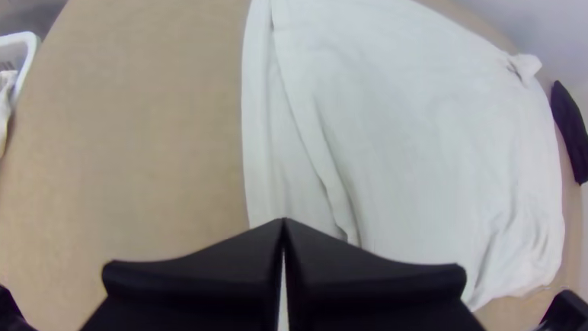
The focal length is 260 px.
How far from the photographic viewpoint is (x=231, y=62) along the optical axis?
216 mm

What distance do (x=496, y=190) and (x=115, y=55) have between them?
46.1cm

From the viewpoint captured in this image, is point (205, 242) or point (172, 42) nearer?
point (205, 242)

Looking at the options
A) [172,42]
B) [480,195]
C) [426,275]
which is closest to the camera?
[426,275]

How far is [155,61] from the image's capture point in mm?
199

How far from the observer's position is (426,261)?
22.1cm

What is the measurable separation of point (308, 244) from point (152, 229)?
0.15m

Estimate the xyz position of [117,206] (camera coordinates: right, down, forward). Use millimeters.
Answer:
(-135, 33, 168)

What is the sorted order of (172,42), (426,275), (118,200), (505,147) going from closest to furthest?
(426,275)
(118,200)
(172,42)
(505,147)

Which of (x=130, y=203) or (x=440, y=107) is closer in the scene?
(x=130, y=203)

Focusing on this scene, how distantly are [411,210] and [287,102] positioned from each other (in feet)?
0.49

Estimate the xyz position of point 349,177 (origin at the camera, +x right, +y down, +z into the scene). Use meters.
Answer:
(0.047, 0.010, 0.218)

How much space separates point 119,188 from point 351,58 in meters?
0.25

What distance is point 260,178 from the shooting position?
0.20 metres

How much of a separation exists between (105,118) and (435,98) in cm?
34.0

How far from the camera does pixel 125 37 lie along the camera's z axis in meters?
0.20

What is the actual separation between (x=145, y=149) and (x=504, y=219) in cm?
41.8

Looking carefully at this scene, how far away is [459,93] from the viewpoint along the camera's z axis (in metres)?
0.29

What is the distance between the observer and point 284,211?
7.83 inches

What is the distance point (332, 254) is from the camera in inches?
2.55

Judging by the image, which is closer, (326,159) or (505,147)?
(326,159)

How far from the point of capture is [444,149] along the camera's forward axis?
10.03 inches

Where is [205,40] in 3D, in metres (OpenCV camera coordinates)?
(-0.082, -0.117, 0.215)
